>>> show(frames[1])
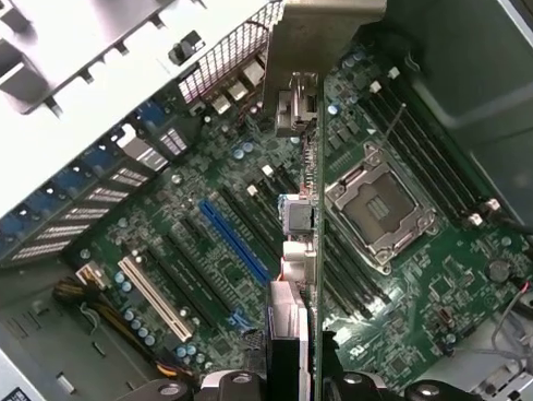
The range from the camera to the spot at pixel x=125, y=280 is 35.7 centimetres.
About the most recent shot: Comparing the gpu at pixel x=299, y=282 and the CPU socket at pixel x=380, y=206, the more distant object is the CPU socket.
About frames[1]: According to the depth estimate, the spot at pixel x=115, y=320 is 34.6 centimetres from the camera.
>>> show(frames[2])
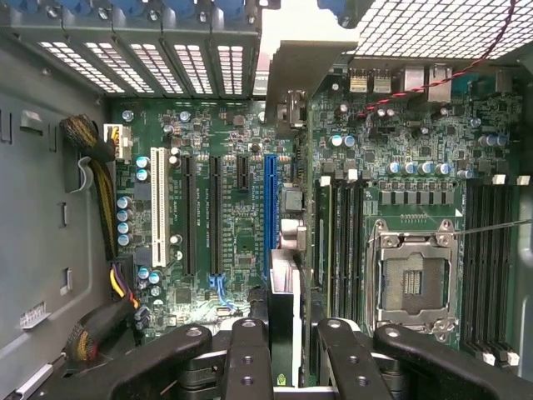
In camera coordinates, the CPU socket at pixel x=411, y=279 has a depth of 26.1 centimetres.
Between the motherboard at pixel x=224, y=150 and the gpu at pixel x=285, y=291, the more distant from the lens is the motherboard.
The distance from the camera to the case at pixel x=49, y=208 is 17.3 centimetres.
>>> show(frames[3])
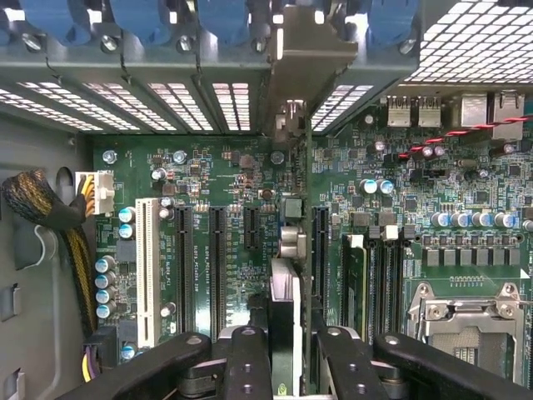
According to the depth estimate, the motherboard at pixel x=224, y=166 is 19.8 centimetres from the camera.
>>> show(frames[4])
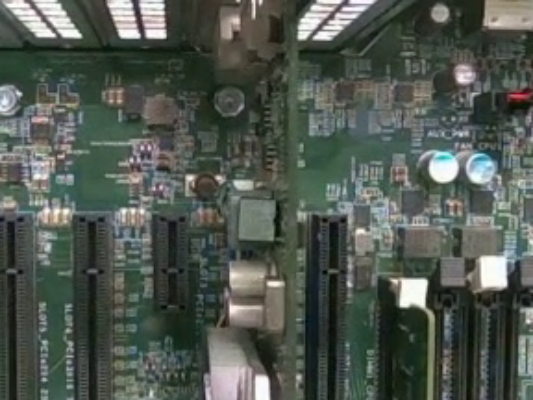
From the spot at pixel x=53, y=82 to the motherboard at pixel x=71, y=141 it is 1.6 centimetres.
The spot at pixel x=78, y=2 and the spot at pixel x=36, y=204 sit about 6.6 centimetres from each other.
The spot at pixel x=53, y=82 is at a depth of 18.7 centimetres.
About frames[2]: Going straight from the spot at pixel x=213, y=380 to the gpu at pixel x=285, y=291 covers 3.8 centimetres.
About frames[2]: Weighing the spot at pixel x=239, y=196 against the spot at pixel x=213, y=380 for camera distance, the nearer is the spot at pixel x=213, y=380.
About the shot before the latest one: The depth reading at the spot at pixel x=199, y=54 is 8.9 centimetres.
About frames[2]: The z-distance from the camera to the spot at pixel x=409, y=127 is 25.7 centimetres.
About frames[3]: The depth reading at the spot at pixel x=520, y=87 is 16.8 centimetres.
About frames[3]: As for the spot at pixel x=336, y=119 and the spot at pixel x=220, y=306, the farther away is the spot at pixel x=220, y=306.
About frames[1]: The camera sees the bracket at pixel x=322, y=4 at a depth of 9.9 centimetres.
